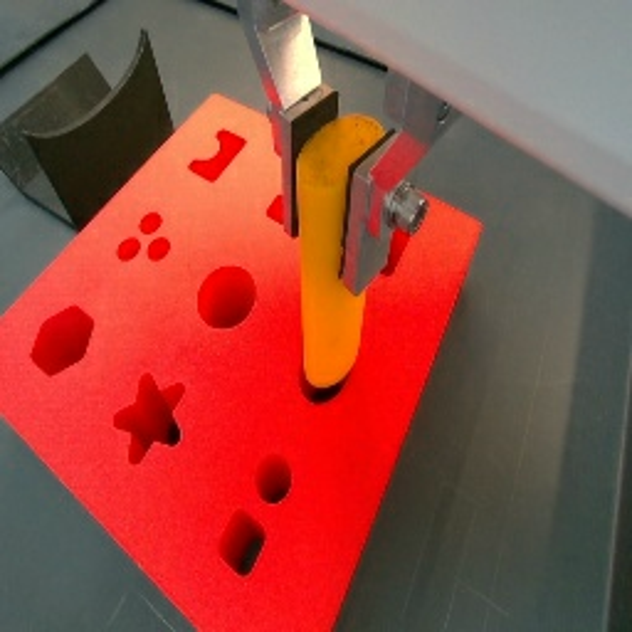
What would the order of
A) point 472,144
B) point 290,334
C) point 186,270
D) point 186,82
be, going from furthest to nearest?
point 186,82, point 472,144, point 186,270, point 290,334

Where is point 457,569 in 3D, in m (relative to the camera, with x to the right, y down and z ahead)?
(0.081, 0.102, 0.208)

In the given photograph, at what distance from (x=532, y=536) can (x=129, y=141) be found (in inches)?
14.59

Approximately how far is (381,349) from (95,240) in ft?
0.627

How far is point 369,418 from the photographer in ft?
0.639

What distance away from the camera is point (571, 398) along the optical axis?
0.814 ft

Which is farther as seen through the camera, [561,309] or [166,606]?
[561,309]

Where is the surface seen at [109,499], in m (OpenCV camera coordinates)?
(-0.094, 0.064, 0.181)

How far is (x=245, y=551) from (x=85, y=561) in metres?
0.095

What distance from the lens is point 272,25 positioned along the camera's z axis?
4.39 inches

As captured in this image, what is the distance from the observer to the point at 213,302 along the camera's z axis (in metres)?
0.247

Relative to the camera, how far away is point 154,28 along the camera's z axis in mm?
467

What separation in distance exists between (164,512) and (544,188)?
1.130 ft

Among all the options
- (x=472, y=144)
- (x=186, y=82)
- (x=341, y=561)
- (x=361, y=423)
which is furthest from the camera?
(x=186, y=82)

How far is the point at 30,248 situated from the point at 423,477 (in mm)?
334

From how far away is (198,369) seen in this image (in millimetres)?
210

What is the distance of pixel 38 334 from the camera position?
0.223 metres

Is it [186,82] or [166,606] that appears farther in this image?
[186,82]

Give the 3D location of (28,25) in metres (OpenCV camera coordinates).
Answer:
(-0.340, -0.267, 0.466)

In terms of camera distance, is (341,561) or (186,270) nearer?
(341,561)

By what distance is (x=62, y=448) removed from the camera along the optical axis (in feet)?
0.631

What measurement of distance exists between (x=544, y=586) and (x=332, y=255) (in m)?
0.183

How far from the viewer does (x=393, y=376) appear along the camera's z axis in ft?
0.670
